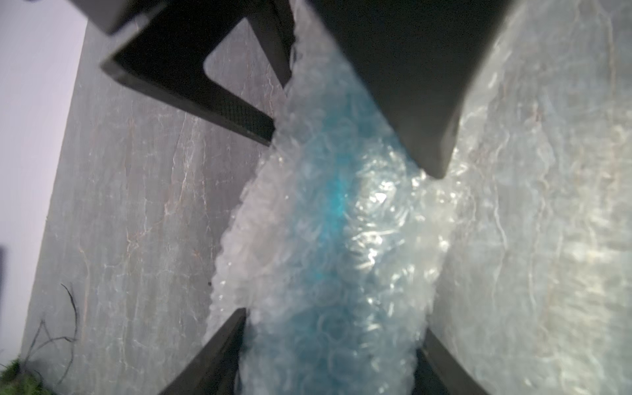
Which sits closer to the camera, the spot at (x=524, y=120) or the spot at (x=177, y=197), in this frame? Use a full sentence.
Out of the spot at (x=524, y=120) and the spot at (x=177, y=197), closest to the camera is the spot at (x=524, y=120).
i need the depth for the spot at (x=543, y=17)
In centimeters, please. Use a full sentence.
The camera sees the spot at (x=543, y=17) at a depth of 9.4 centimetres.
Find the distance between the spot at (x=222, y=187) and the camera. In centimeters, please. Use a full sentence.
The spot at (x=222, y=187) has a depth from the camera of 17.1 centimetres.
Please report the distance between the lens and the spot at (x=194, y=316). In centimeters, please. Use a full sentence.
The camera is separated from the spot at (x=194, y=316) by 17.1 centimetres.
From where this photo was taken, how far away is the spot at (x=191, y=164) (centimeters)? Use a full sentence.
The z-distance from the camera to the spot at (x=191, y=164) is 19.2 centimetres.
